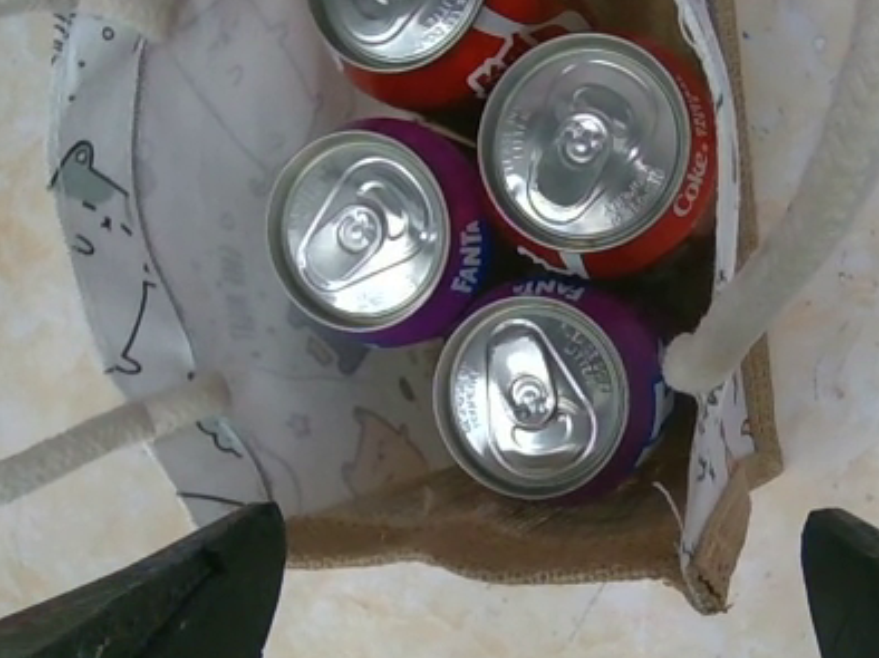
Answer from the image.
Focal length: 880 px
Prompt: How wide is the purple can at x=380, y=250 where the fingers would close on it (meters)? No need to be exact.
Response: roughly 0.06 meters

Prompt: What's the straight distance from the coarse-woven canvas bag at x=177, y=128 over to the purple can at x=380, y=250 (meters)? No need to be exact.
Response: Estimated: 0.08 meters.

